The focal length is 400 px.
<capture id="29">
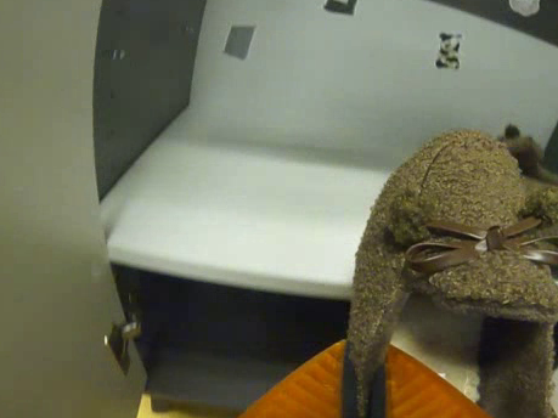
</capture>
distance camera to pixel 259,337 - 42 cm
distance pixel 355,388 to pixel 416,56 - 41 cm
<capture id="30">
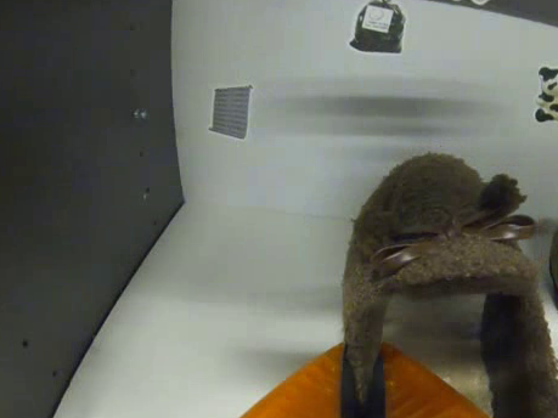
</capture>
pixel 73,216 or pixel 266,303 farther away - pixel 266,303
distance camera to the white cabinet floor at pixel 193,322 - 24 cm
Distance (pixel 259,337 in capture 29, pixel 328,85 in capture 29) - 34 cm
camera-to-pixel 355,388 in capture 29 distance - 11 cm
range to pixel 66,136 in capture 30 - 18 cm
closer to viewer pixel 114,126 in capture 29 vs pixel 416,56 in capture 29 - pixel 114,126 in capture 29
